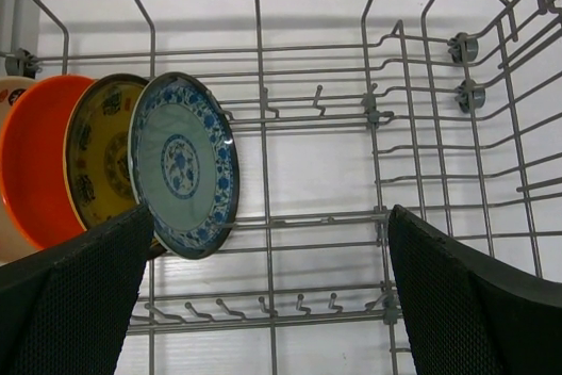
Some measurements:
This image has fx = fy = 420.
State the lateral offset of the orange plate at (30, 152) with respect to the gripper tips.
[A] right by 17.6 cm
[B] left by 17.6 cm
B
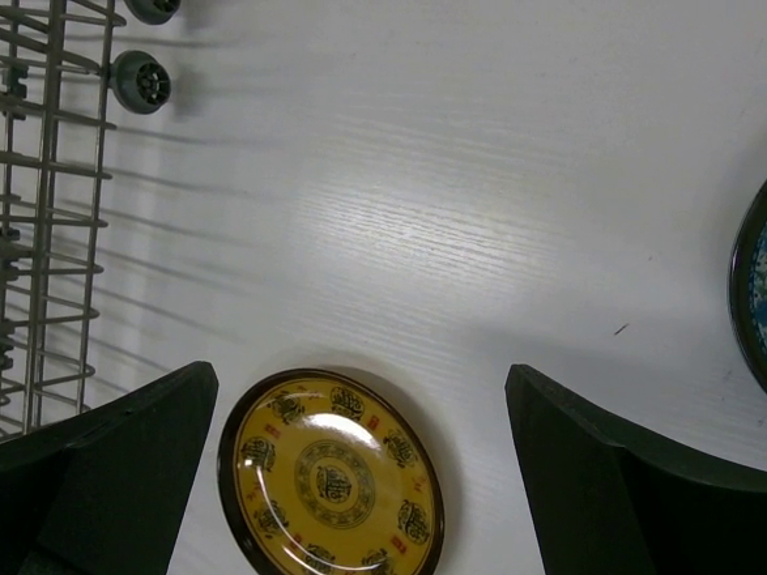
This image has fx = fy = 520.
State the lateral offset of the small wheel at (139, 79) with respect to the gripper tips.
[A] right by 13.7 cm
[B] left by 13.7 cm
B
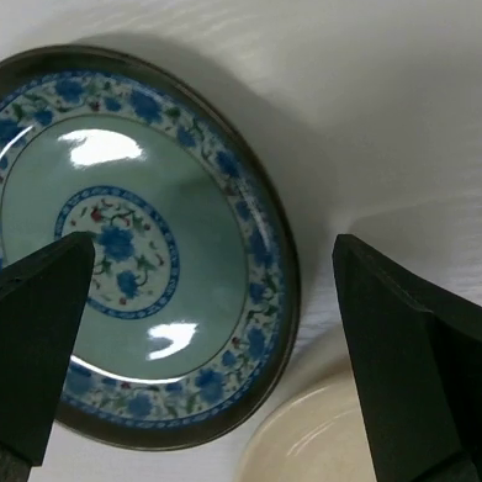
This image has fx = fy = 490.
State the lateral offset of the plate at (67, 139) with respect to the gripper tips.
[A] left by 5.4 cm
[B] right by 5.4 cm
A
